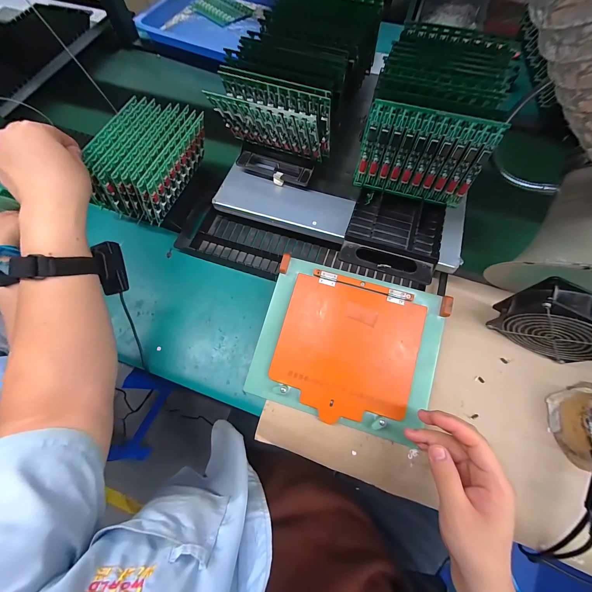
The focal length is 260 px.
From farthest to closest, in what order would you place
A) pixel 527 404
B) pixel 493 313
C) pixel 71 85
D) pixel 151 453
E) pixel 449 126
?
pixel 151 453
pixel 71 85
pixel 493 313
pixel 527 404
pixel 449 126

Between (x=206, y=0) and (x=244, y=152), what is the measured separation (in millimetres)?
703

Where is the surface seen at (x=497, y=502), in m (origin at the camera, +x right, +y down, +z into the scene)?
(0.187, 0.192, 0.246)

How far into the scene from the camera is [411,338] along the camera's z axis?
0.380 m

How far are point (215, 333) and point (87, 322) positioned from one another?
171 mm

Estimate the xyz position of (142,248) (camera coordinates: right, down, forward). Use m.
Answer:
(-0.279, -0.087, 0.484)

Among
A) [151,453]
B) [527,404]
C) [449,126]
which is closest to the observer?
[449,126]

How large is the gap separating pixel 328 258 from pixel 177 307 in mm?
277

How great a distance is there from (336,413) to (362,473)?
8.5 centimetres

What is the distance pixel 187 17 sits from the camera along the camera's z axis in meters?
0.753

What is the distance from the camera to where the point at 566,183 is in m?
0.363

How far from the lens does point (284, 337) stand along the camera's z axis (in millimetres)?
396

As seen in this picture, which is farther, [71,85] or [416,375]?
[71,85]

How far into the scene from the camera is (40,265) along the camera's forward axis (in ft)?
0.936

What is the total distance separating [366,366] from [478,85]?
0.413m

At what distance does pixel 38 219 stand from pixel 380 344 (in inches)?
17.45

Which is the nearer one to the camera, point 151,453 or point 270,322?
point 270,322

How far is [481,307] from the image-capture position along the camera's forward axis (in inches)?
17.12

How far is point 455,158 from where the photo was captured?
363 millimetres

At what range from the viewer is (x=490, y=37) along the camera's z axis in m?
0.400

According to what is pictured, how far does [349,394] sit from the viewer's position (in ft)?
1.234

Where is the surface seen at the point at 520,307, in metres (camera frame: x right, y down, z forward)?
(0.315, 0.015, 0.371)
